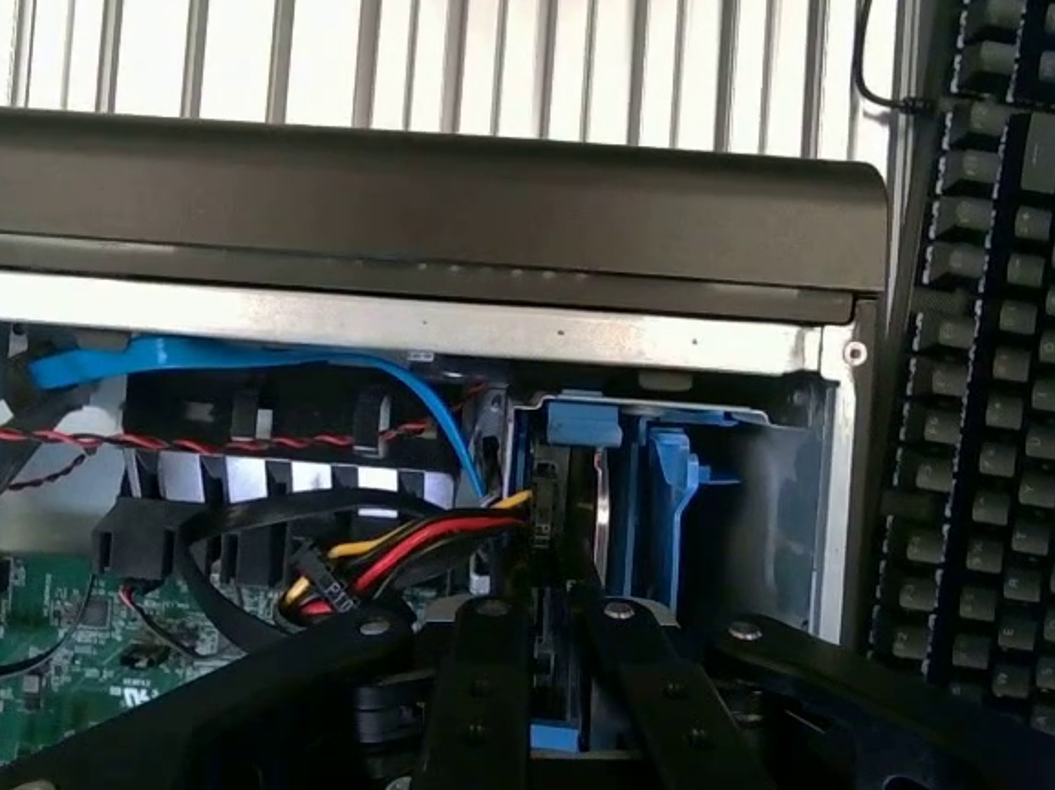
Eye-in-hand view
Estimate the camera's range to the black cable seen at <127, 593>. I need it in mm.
Around 287 millimeters.
